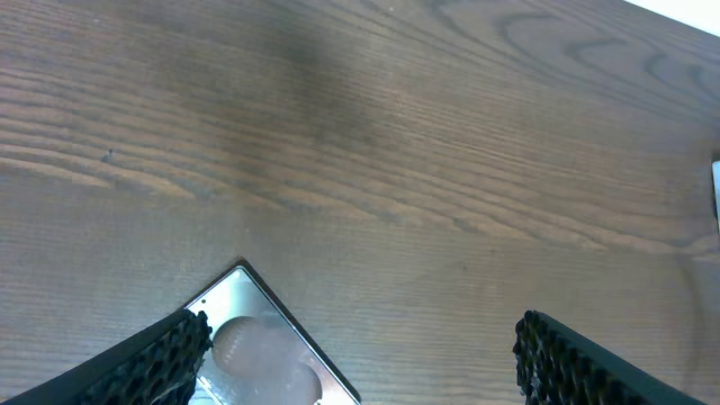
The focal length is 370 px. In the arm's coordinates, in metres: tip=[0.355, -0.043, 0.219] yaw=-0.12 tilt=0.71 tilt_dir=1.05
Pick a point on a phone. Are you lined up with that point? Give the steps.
Phone: at (266, 367)
Spot straight below the gripper: (275, 291)
Error right in the image ≈ -0.005 m
Error up in the image ≈ -0.060 m
Image right, in the arm's axes = (cos(yaw), sin(yaw)) = (cos(-0.12), sin(-0.12)) = (0.993, -0.120)
Image up, in the arm's axes = (-sin(yaw), cos(yaw)) = (0.120, 0.993)
Move = error right × image right + error up × image up = -0.005 × (0.993, -0.120) + (-0.060) × (0.120, 0.993) = (-0.012, -0.059) m
Goal = tip + move = (0.355, -0.043) + (-0.012, -0.059) = (0.343, -0.102) m
Length of the move = √((-0.012)² + (-0.059)²) = 0.060 m
Lined up (within 0.02 m)? 0.060 ≥ 0.02, so no
